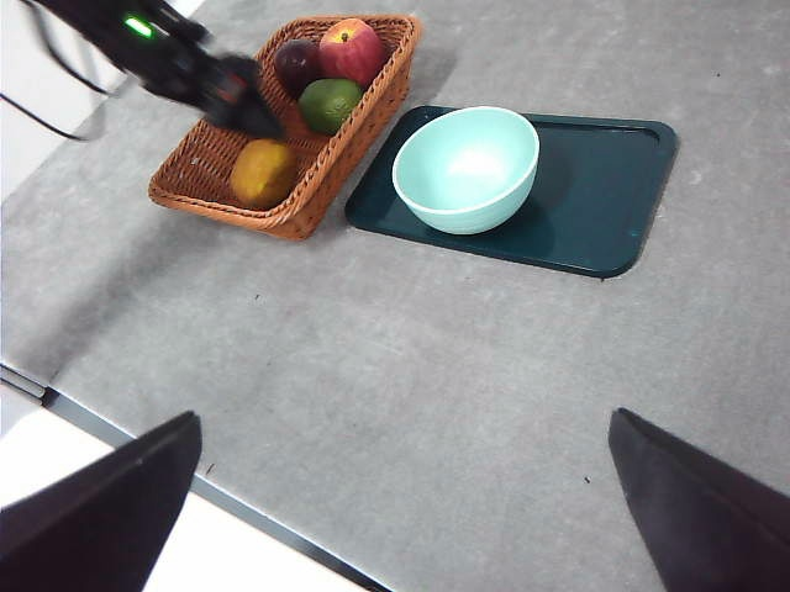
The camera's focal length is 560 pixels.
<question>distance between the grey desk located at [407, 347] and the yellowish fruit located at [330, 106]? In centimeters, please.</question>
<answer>27.0 centimeters</answer>
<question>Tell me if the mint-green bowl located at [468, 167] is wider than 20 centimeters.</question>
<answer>No</answer>
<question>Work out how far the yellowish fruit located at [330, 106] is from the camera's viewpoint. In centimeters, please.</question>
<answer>55.6 centimeters</answer>
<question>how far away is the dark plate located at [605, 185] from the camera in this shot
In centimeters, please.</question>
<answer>46.3 centimeters</answer>
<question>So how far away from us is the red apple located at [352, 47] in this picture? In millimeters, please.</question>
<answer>564 millimeters</answer>
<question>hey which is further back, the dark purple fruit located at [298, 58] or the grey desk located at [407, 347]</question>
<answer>The dark purple fruit</answer>
